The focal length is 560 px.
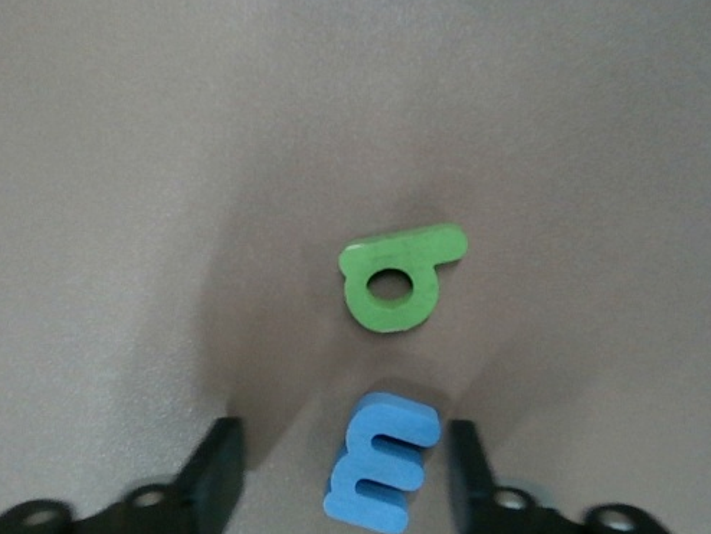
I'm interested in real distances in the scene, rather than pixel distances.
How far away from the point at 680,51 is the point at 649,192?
0.04 m

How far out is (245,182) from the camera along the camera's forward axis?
0.15 m

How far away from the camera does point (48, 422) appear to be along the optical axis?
0.16 m

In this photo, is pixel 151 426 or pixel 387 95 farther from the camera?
pixel 151 426

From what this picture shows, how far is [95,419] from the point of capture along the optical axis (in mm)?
161

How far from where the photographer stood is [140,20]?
0.458 feet

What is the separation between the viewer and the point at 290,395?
156 millimetres

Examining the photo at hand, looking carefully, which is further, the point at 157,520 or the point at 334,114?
the point at 334,114

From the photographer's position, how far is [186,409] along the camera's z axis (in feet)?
0.52

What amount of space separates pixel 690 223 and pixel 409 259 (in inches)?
2.93

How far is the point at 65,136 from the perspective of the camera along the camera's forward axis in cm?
14.6

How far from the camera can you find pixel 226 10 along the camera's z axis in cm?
13.8

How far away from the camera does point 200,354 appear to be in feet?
0.51

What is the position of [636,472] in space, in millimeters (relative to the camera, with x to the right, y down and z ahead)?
(79, 58, 154)

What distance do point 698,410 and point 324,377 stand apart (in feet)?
0.34

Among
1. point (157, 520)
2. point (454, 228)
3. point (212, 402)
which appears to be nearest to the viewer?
point (157, 520)

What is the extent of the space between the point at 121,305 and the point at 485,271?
3.88 inches

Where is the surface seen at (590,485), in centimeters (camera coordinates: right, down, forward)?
(6.7, 6.2, 15.6)

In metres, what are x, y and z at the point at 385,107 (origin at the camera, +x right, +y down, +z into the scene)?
(0.008, -0.040, 0.140)

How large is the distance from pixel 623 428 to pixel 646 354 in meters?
0.02

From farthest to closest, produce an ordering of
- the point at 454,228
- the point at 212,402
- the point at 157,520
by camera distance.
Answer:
1. the point at 212,402
2. the point at 454,228
3. the point at 157,520

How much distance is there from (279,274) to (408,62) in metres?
0.06
